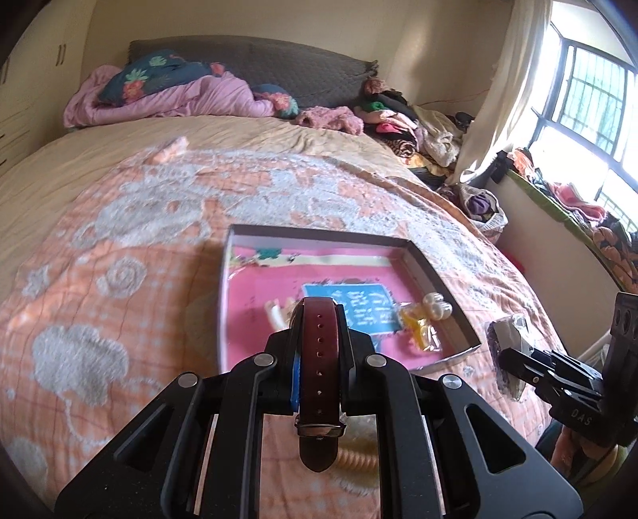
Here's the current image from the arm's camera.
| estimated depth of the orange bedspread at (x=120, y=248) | 0.257 m. |
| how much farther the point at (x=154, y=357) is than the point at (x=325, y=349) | 0.095 m. |
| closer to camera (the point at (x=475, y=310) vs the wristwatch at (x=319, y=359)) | The wristwatch at (x=319, y=359). |
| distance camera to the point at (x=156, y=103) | 0.928 m. |
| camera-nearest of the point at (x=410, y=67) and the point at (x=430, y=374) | The point at (x=430, y=374). |
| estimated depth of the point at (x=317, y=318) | 0.103 m. |
